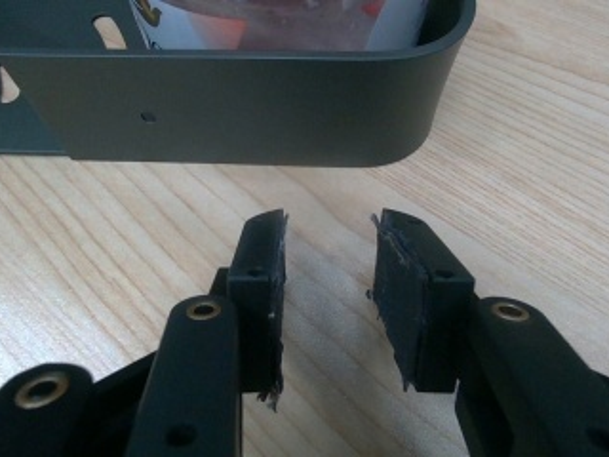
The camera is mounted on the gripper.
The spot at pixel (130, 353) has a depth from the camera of 103 mm.
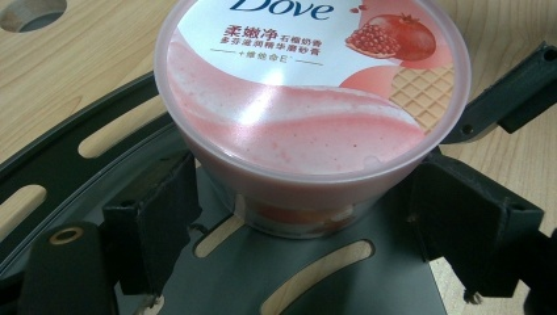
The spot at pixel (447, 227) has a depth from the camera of 77 mm.
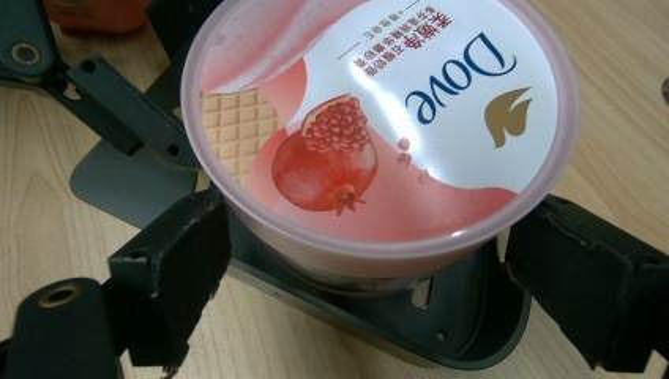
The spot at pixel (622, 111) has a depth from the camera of 217 mm.
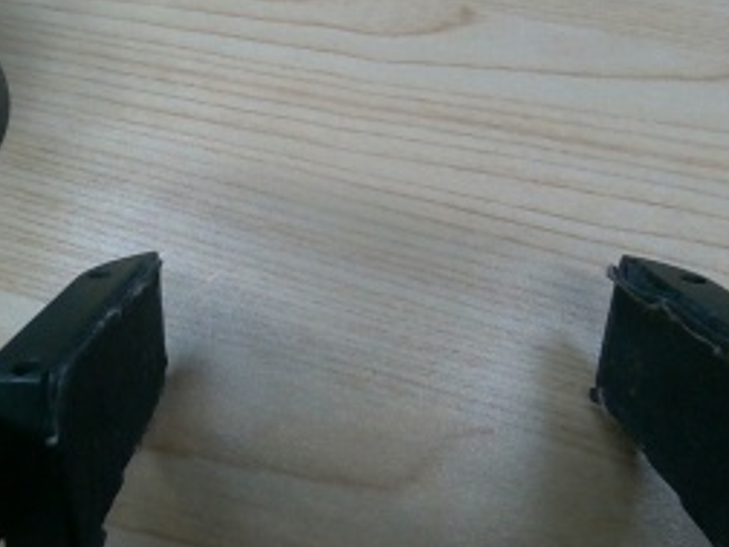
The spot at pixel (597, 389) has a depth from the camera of 106 mm.
